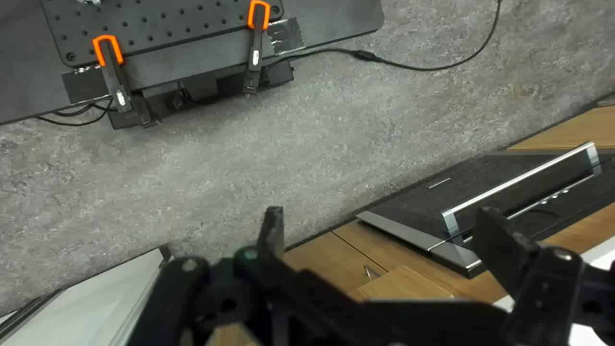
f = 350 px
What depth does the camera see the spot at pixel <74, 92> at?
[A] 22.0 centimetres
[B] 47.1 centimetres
B
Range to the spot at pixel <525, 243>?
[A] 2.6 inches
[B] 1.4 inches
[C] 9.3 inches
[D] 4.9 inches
D
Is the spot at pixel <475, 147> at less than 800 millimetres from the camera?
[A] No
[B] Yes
A
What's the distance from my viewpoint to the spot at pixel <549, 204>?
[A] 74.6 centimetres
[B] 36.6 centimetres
A
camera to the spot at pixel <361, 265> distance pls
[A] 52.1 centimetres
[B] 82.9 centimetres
B
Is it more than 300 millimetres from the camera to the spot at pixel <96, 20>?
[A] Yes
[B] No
A
